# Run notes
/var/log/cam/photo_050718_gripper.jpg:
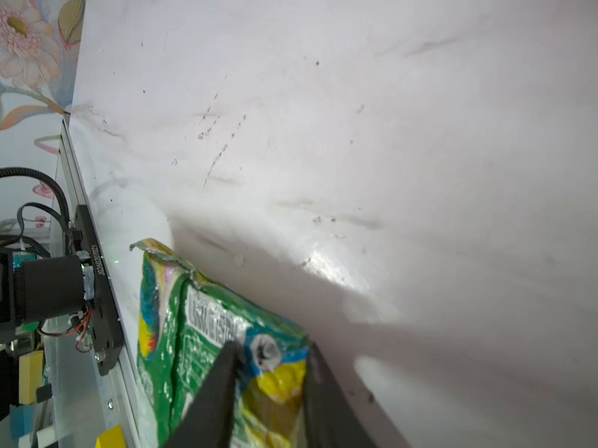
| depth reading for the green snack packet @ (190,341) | 9.6 centimetres |
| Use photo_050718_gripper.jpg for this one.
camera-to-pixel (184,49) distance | 15.1 centimetres |
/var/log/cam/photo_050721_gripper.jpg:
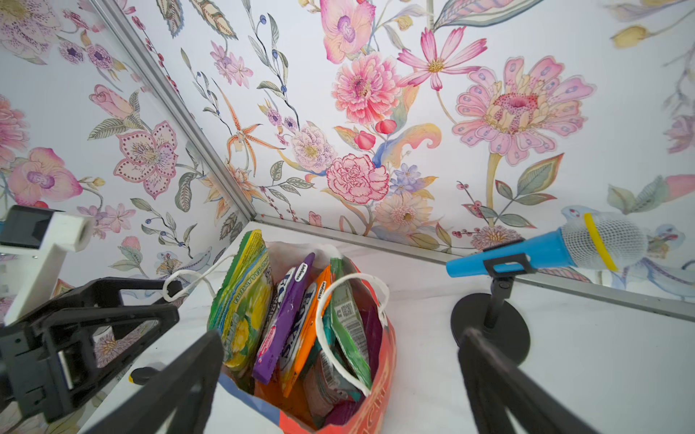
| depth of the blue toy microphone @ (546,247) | 24.9 centimetres |
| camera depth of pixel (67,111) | 47.4 centimetres |
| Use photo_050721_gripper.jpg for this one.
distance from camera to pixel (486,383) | 8.0 centimetres |
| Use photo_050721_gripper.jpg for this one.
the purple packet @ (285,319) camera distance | 26.7 centimetres |
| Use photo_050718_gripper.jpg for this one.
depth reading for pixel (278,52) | 10.7 centimetres |
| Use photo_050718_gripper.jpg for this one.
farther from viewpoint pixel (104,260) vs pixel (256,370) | pixel (104,260) |
